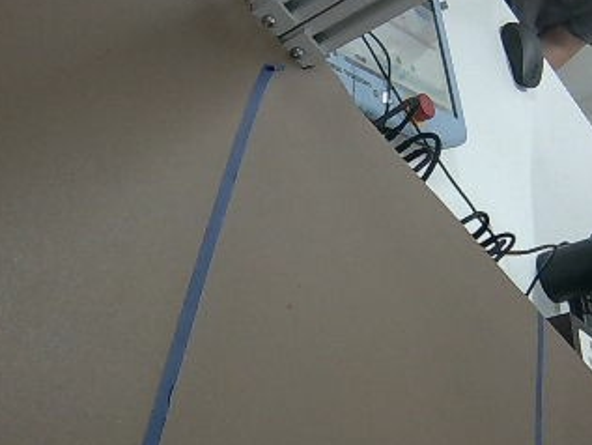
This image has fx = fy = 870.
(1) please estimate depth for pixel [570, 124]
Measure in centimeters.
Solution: 145.0cm
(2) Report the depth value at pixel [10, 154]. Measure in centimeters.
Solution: 41.0cm
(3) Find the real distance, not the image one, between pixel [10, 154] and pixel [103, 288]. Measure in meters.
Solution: 0.079m
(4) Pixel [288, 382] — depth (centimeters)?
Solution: 51.7cm
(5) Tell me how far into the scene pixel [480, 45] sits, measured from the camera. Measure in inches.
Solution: 48.9in
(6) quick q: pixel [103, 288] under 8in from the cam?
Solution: no
